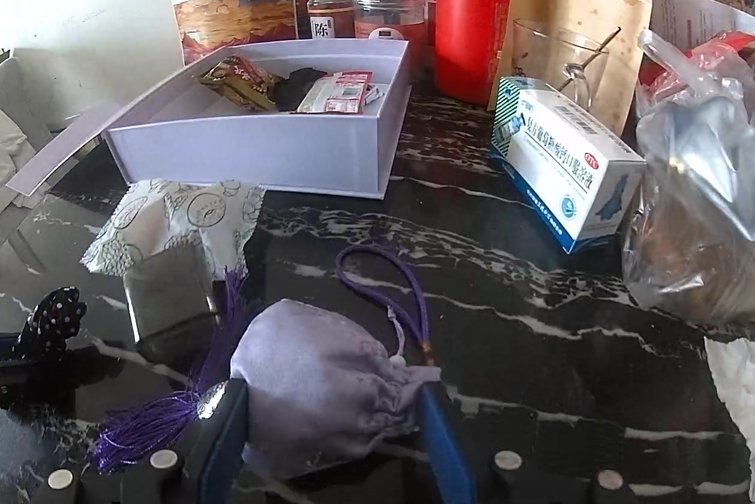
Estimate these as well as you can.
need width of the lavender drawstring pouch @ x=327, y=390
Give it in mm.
About 61 mm.

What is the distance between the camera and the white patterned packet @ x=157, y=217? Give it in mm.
About 180 mm.

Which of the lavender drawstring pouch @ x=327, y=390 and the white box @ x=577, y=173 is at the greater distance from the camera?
The white box.

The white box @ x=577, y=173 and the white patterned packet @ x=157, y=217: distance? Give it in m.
About 0.238 m.

